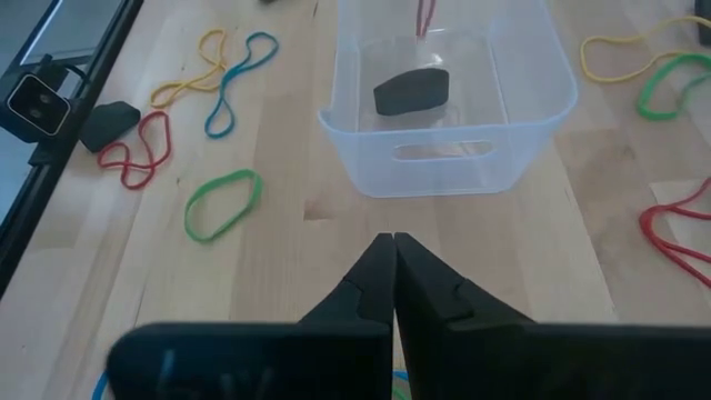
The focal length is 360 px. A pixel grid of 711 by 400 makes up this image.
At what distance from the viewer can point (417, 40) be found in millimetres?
340

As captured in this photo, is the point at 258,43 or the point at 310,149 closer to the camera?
the point at 310,149

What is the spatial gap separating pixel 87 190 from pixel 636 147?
43.2 centimetres

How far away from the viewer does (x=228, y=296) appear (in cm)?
24.0

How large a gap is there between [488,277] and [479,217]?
0.042 meters

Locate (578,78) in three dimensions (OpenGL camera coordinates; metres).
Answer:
(0.183, 0.099, -0.291)

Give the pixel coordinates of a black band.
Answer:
[411, 91]

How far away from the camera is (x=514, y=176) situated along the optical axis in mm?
233

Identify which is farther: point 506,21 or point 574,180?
point 506,21

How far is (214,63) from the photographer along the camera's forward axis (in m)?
0.368

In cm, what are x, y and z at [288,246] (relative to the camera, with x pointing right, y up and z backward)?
(-4.6, -3.2, -25.3)

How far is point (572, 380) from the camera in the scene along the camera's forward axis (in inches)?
1.36

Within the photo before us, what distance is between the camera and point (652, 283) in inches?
8.12

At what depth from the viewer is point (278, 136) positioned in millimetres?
306

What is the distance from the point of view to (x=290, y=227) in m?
0.260

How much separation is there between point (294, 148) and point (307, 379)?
0.891 feet

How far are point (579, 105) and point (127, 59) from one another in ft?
1.474

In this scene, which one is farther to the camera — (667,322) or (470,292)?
(667,322)
